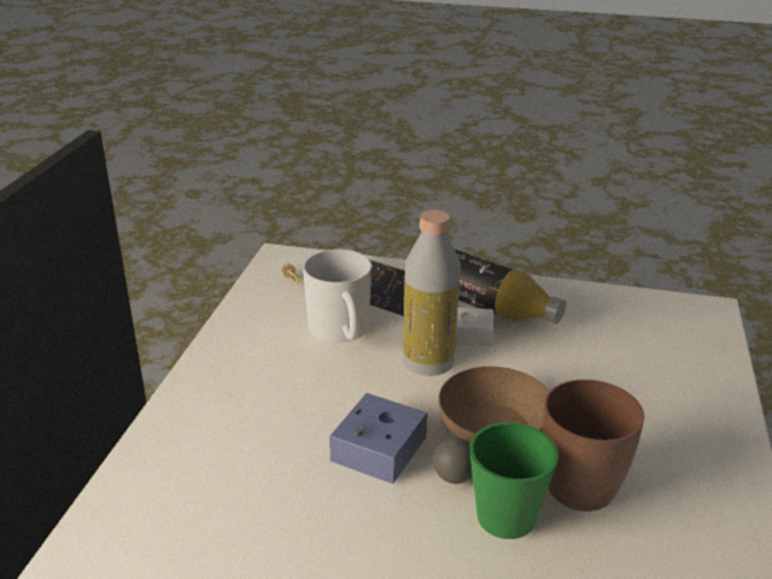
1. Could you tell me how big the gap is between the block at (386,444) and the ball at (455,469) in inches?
About 1.0 inches
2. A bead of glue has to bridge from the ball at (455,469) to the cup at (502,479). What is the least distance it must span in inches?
About 0.6 inches
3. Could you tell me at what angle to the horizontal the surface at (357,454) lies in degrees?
About 90 deg
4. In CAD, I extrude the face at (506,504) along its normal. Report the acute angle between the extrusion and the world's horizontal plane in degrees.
About 8 deg
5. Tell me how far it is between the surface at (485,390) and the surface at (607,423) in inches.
About 5.8 inches
